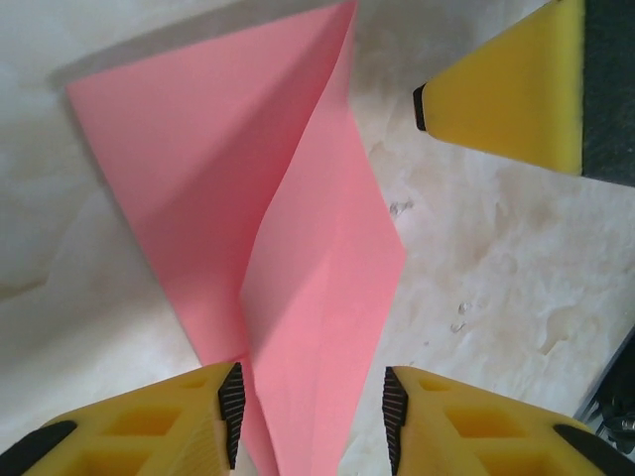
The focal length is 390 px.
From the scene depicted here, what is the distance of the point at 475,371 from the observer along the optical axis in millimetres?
217

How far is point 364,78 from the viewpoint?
0.538 feet

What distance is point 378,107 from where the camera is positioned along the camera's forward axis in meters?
0.169

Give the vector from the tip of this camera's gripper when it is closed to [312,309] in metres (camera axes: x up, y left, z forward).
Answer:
(0.006, 0.000, 0.066)

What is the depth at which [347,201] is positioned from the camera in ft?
0.540

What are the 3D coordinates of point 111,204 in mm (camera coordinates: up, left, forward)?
(11, 61, 120)

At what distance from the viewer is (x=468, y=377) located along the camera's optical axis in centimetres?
21.4

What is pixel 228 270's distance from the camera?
0.140 meters

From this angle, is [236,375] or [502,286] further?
[502,286]

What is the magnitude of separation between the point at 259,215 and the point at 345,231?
0.130 feet

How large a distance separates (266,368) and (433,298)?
9.2cm

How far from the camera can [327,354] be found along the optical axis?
0.542 ft

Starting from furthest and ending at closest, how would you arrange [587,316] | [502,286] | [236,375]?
[587,316], [502,286], [236,375]

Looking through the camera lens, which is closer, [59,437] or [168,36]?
[59,437]

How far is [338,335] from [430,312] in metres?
0.055

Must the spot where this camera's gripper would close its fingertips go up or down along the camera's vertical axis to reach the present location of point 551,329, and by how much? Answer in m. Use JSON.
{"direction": "down", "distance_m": 0.024}

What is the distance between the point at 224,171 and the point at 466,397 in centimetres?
10.3

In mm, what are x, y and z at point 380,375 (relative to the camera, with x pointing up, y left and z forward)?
(-62, -32, 181)

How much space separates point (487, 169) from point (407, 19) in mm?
87

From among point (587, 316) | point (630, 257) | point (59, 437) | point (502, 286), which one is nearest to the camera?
point (59, 437)

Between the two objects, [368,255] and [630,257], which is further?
[630,257]

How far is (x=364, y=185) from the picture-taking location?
16.8 cm

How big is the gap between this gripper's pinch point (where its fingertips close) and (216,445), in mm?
27

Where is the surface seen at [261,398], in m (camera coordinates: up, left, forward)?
(-0.061, 0.019, 0.151)

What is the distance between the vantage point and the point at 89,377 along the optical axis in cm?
12.0

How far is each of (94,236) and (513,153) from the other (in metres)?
0.118

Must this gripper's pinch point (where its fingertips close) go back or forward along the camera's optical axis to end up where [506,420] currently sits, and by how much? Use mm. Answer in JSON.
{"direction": "back", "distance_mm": 26}
